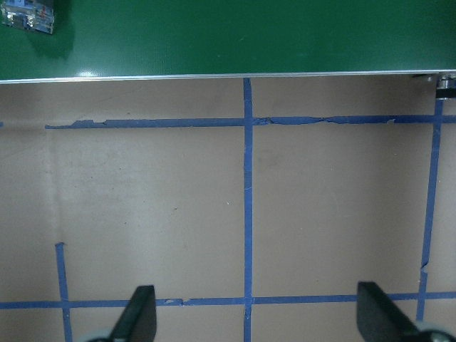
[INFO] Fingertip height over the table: 26.7 cm
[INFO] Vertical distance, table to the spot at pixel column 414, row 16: 7.1 cm
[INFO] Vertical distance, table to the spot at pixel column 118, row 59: 7.2 cm
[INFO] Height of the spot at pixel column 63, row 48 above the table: 7.0 cm
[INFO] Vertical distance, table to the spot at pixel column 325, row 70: 7.4 cm
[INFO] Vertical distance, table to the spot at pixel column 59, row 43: 7.0 cm
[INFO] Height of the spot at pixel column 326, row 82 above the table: 0.0 cm
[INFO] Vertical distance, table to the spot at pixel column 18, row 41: 7.0 cm
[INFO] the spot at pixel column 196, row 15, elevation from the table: 7.0 cm
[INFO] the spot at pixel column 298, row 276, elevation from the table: 0.0 cm
